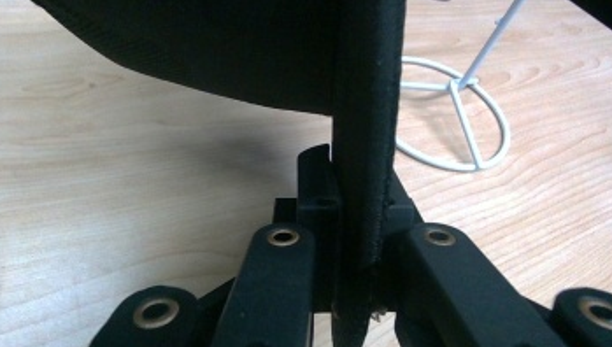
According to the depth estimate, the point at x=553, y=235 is 269 millimetres from the camera.
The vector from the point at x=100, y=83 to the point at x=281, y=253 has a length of 250 millimetres.
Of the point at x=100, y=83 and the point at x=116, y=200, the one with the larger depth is the point at x=100, y=83.
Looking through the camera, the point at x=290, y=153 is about 262 millimetres away.
